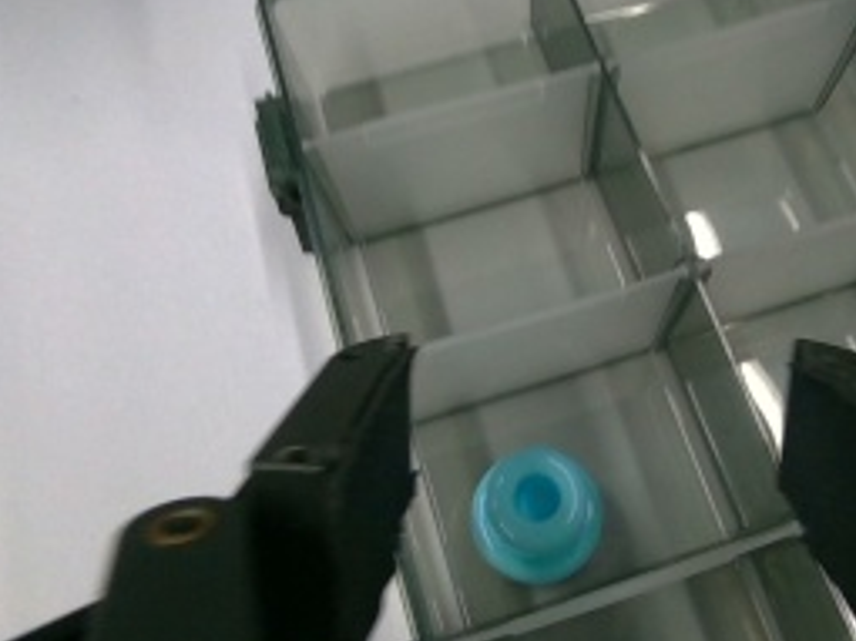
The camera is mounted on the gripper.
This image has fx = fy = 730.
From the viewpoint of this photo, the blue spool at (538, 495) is 12.7 cm away.
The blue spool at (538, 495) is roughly 2.2 cm across.
